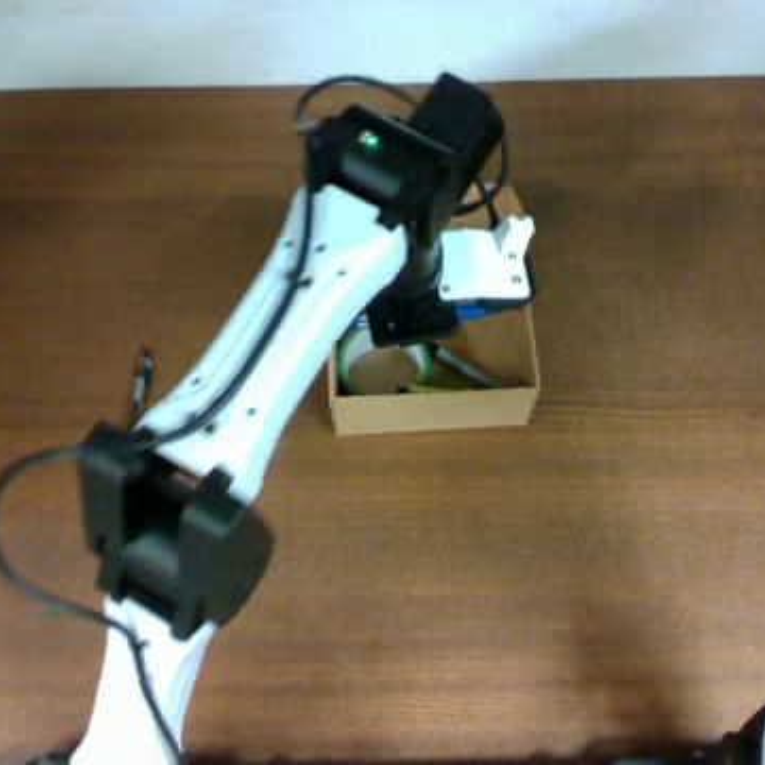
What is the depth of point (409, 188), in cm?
54.0
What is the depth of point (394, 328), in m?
0.71
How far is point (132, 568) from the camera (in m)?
0.54
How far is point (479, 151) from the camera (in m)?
0.65
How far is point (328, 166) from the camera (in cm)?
54.6
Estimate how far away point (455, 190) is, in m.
0.58
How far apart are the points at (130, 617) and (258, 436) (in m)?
0.15
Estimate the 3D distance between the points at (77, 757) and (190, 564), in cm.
24.6
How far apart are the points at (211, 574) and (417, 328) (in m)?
0.27
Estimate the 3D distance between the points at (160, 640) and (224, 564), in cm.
11.0
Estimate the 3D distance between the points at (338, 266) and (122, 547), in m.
0.19
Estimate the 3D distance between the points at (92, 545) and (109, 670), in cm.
10.3
